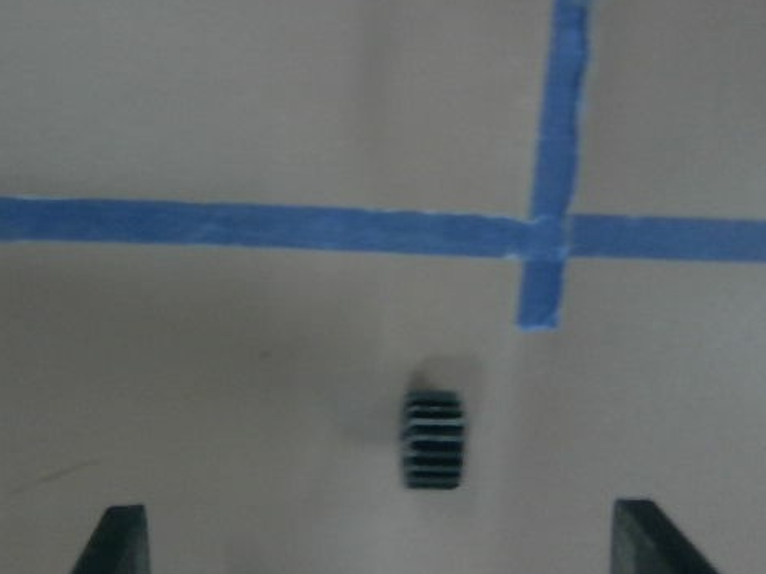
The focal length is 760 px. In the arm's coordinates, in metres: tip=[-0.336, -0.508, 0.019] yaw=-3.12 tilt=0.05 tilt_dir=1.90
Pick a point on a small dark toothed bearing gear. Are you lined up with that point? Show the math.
Small dark toothed bearing gear: pixel (433, 415)
Going straight down, the gripper lands at: (366, 464)
Offset right in the picture ≈ 0.015 m
Offset up in the picture ≈ 0.016 m
Picture right, in the arm's axes = (cos(yaw), sin(yaw)) = (cos(-3.12), sin(-3.12)) = (-1.000, -0.022)
Picture up, in the arm's axes = (-sin(yaw), cos(yaw)) = (0.022, -1.000)
Move = offset right * picture right + offset up * picture up = 0.015 * (-1.000, -0.022) + 0.016 * (0.022, -1.000) = (-0.015, -0.016) m
Target = tip + move = (-0.336, -0.508) + (-0.015, -0.016) = (-0.351, -0.524) m
Length of the move = sqrt((-0.015)^2 + (-0.016)^2) = 0.022 m
Lined up (within 0.02 m)? 0.022 >= 0.02, so no
